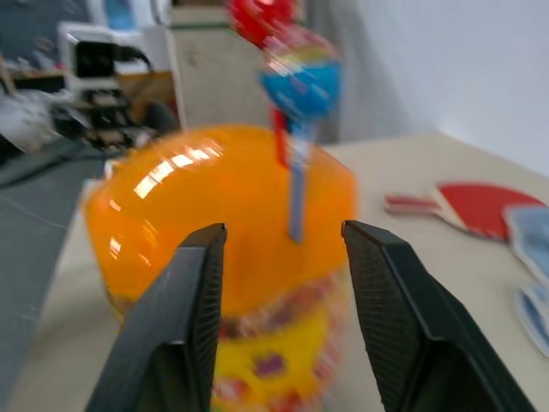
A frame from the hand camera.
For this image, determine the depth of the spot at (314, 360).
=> 0.172m
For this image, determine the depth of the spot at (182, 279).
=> 0.068m
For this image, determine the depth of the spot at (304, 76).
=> 0.102m
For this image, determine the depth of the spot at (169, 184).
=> 0.156m
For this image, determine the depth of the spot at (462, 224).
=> 0.456m
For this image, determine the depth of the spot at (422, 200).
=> 0.511m
